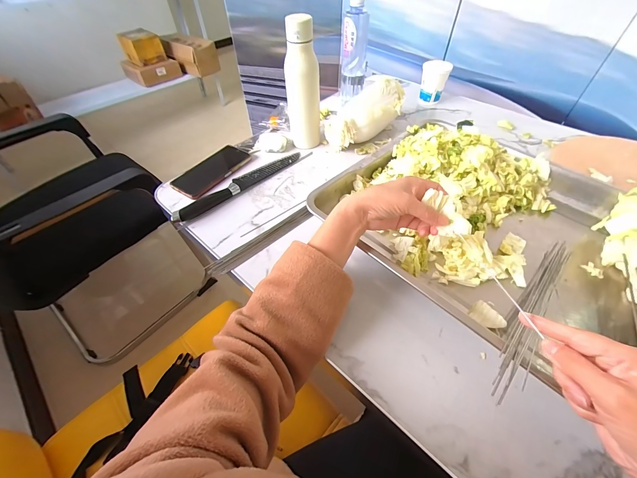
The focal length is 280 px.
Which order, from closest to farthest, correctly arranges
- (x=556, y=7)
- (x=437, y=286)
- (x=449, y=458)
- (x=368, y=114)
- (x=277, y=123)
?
(x=449, y=458), (x=437, y=286), (x=368, y=114), (x=277, y=123), (x=556, y=7)

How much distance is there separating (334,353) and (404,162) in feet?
1.165

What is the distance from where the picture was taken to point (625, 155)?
0.573 meters

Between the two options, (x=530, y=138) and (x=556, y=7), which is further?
(x=556, y=7)

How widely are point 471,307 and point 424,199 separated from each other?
0.529ft

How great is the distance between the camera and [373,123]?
0.606 m

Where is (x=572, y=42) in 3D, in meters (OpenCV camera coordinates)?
(0.700, -0.541, 0.776)

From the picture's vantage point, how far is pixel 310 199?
0.459 m

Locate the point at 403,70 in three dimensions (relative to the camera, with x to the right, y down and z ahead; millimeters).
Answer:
(313, -624, 1041)

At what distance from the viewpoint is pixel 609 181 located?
1.719ft

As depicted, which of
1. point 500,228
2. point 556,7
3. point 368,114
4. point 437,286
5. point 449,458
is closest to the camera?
point 449,458

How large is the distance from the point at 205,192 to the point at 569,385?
1.892ft

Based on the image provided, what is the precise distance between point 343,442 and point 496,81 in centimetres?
109.5

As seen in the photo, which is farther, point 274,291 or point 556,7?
point 556,7

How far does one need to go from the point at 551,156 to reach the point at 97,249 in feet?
4.221

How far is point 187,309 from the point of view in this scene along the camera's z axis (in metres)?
1.226

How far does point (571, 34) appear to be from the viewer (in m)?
0.772

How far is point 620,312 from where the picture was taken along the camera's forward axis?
39.1cm

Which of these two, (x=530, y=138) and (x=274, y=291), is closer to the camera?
(x=274, y=291)

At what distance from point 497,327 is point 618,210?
275mm

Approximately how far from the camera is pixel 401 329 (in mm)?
376

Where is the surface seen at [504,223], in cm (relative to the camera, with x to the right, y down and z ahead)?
(32.4, -2.7, 48.9)

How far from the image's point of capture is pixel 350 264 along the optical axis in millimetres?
504
